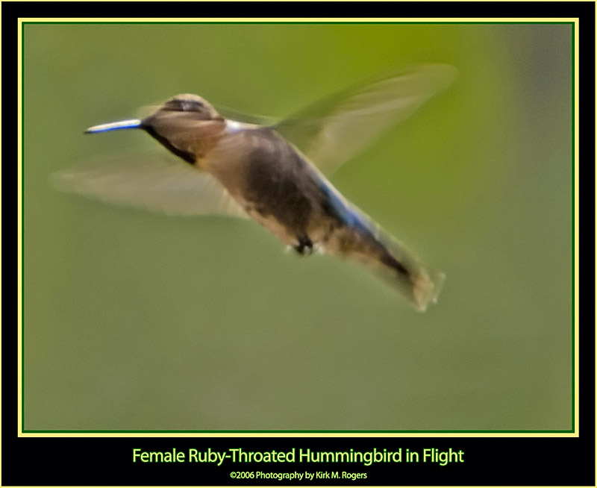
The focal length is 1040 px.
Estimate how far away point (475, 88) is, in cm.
28.5
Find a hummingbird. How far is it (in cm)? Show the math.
Location: (274, 171)
Opposite edges: (63, 171), (442, 273)
Apparent span = sqrt((442 - 63)^2 + (273 - 171)^2) = 392 px
Actual span ≈ 8.7 cm
Distance from the camera = focal length * actual span / apparent span = 1040 * 8.7 / 392 = 23.1 cm
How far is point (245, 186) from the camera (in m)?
0.231
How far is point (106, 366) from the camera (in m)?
0.317
